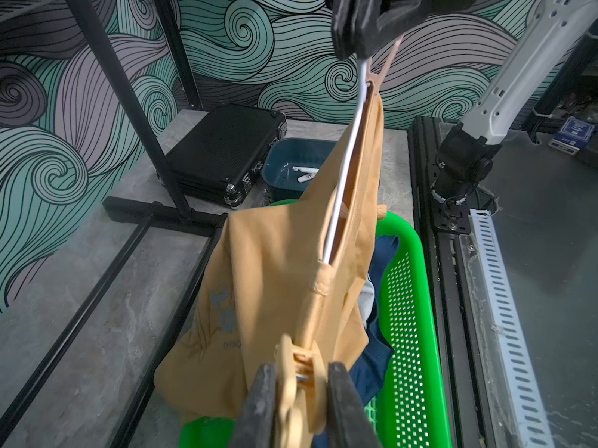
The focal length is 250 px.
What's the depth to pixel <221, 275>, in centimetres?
around 26.7 centimetres
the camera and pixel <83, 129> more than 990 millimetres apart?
no
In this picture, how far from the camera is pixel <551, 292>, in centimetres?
around 42.7 centimetres
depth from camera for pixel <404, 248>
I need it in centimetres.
around 39.3 centimetres
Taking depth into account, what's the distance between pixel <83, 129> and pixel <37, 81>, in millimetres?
around 103 millimetres
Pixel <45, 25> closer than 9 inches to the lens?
no
